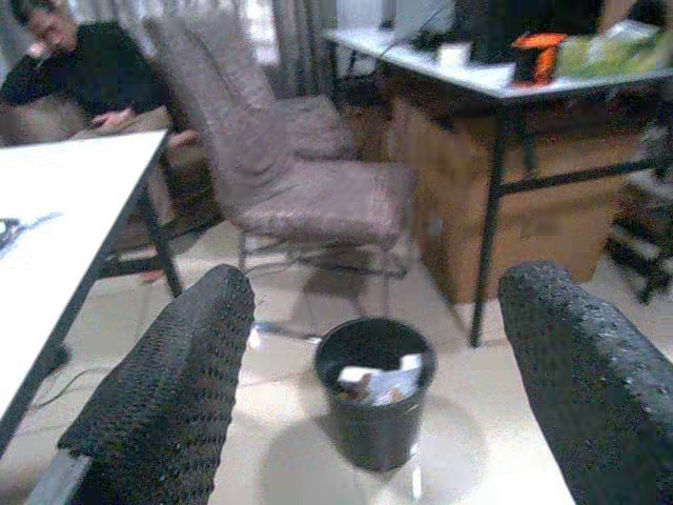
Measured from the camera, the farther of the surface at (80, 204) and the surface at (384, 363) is the surface at (384, 363).
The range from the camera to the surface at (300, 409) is 1100 mm.
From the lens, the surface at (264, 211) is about 1109 mm away.
